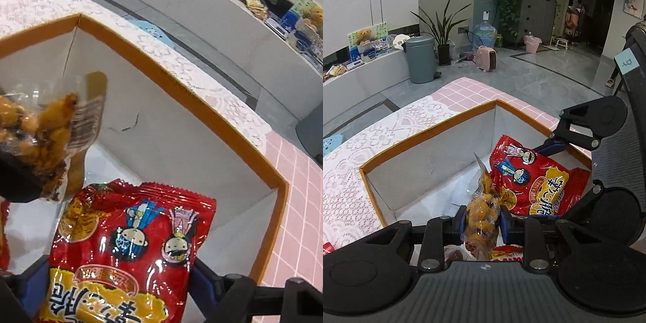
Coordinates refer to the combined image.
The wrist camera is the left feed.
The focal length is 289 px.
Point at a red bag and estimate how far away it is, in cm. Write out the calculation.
Location: (125, 261)
Edges: (51, 247), (188, 285)
Apparent span = sqrt((188 - 51)^2 + (285 - 247)^2) = 142 px
Physical span ≈ 6.7 cm
Distance = focal length * physical span / apparent span = 289 * 6.7 / 142 = 13.6 cm
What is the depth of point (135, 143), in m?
0.254
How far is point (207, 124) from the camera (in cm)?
19.9
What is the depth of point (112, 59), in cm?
20.9
